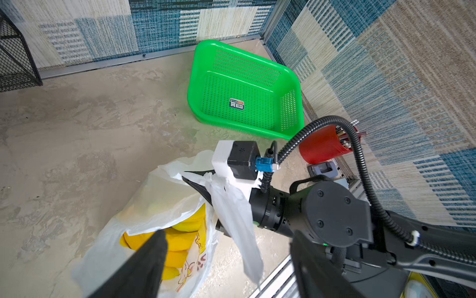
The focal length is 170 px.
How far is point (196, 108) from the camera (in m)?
0.43
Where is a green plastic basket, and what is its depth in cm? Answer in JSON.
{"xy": [243, 95], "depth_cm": 61.6}
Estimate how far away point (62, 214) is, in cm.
35.9
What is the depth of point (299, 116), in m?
0.55
